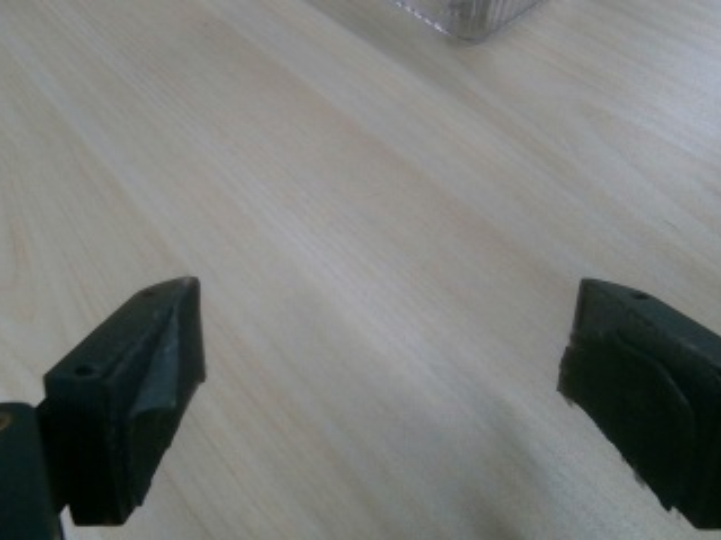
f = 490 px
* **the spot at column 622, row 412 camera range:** 8 cm
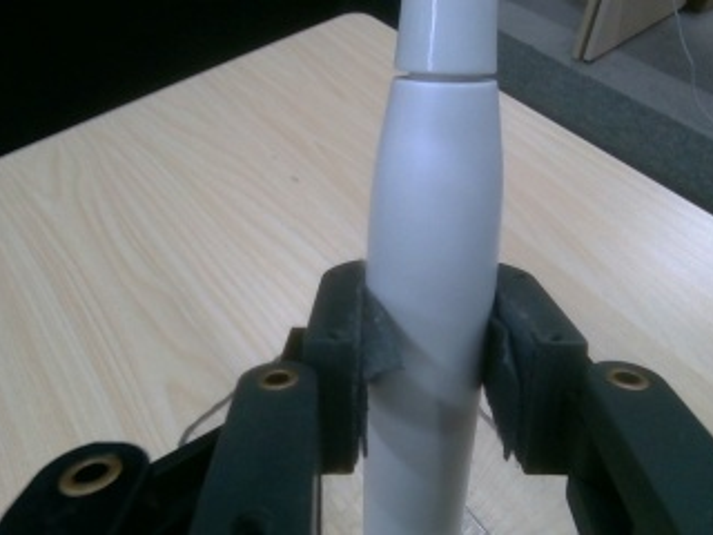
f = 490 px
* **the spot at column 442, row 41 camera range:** 7 cm
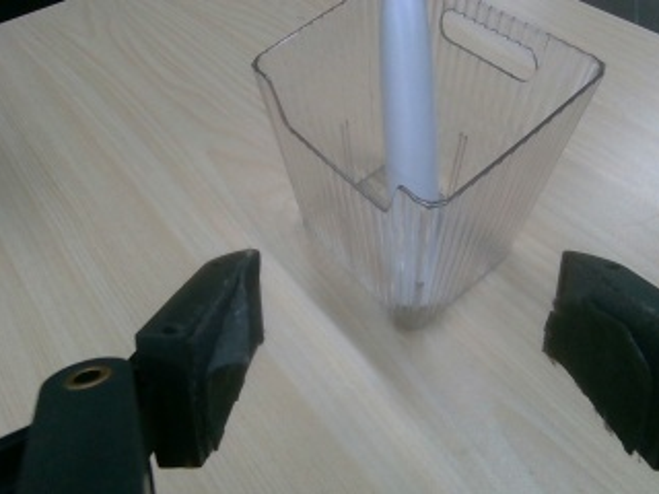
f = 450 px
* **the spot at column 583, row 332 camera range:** 8 cm
